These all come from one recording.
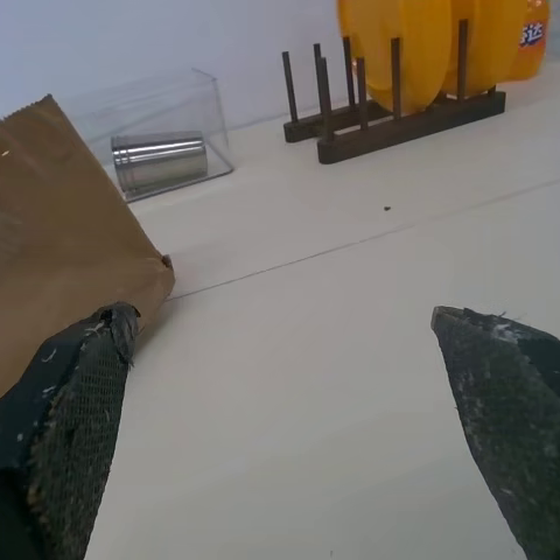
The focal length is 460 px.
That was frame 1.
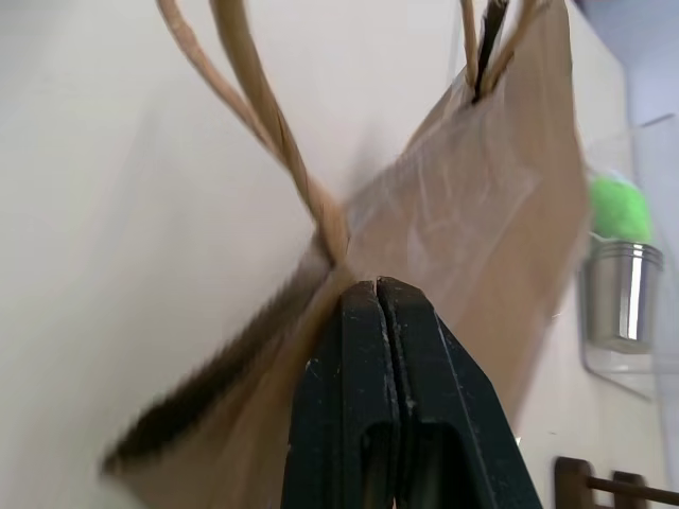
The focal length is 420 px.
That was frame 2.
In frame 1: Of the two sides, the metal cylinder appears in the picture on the left.
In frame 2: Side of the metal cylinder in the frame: right.
